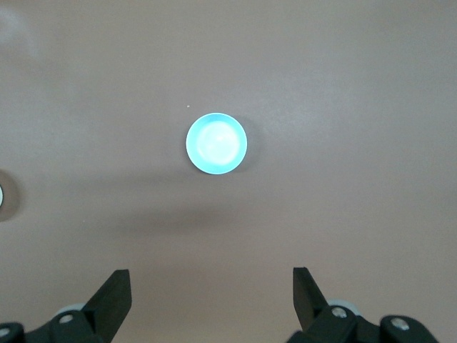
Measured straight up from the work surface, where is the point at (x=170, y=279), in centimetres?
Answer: 0.0cm
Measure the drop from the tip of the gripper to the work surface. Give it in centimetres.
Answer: 43.1cm
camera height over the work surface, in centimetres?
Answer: 58.7cm
